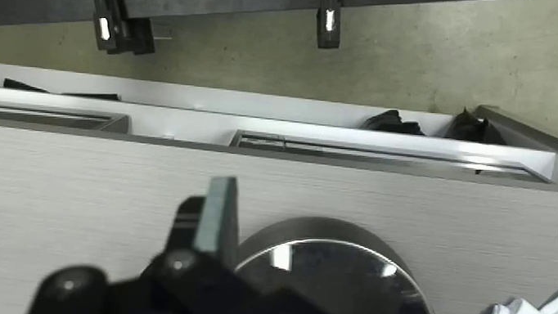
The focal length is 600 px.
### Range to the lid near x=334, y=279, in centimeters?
59.7

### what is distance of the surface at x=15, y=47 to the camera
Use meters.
1.617

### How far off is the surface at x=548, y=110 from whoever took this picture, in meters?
1.558

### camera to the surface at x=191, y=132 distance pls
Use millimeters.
1163

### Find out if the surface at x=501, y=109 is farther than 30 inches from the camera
Yes.

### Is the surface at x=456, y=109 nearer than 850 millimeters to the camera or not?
No.

